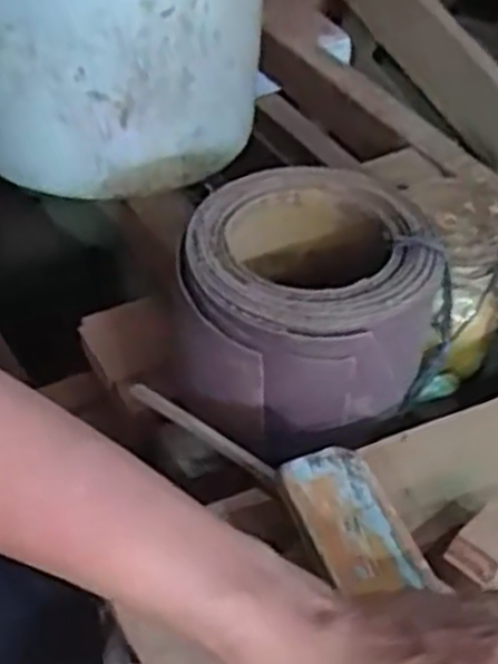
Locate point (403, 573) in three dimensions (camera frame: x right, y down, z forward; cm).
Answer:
(7.5, 11.6, 42.0)

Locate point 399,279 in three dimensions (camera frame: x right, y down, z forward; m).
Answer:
(0.091, -0.031, 0.539)

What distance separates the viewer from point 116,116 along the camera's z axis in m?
0.716

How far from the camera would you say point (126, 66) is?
684 mm

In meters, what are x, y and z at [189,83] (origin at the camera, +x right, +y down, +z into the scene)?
(-0.044, -0.190, 0.701)

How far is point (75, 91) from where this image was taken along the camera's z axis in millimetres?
704

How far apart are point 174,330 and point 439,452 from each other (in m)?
0.222

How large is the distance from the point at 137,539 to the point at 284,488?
0.484ft

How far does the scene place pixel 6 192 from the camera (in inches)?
56.46

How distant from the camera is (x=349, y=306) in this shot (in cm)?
51.6

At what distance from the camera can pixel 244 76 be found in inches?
30.53

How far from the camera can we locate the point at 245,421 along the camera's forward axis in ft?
1.882

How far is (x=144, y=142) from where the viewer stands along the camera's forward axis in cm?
74.5

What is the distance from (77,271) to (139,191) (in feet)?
2.641

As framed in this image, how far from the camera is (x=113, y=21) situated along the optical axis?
671mm

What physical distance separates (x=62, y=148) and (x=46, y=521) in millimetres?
480

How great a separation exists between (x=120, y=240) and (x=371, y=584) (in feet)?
3.742
